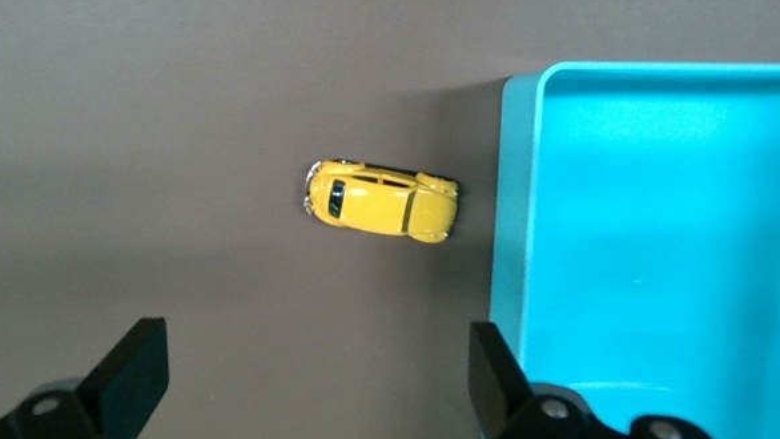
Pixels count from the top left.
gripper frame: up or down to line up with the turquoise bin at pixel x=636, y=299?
It's down.
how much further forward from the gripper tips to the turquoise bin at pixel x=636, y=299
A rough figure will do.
The turquoise bin at pixel x=636, y=299 is 22 centimetres ahead.
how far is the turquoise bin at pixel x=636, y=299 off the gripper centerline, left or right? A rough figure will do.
23 centimetres to the right, more or less.
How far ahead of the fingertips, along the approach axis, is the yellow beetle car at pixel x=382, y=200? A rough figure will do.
Around 19 centimetres forward.
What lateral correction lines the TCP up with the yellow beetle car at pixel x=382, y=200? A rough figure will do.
That's 3 centimetres to the right.
